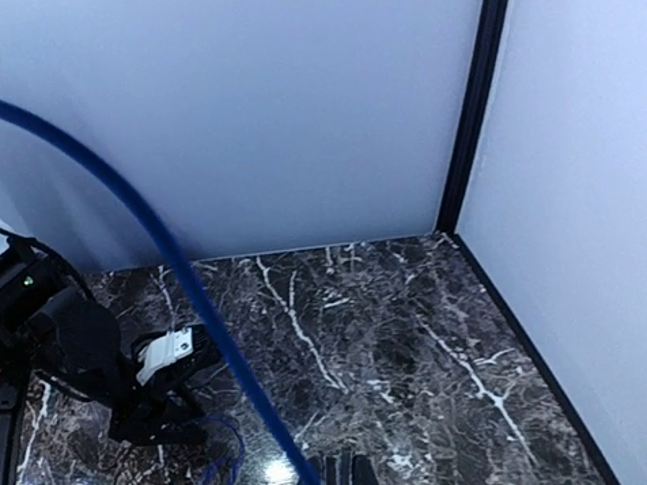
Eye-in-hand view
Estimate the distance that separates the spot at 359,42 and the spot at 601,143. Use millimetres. Close to 366 mm.
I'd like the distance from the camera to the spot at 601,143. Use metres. It's about 0.487 m away.
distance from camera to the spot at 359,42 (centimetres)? I'd estimate 63.9 cm.
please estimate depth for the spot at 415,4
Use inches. It's roughly 24.3 in from the lens.
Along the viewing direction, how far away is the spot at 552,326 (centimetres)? Looks like 61.5 cm.
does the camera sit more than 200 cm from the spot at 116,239 No
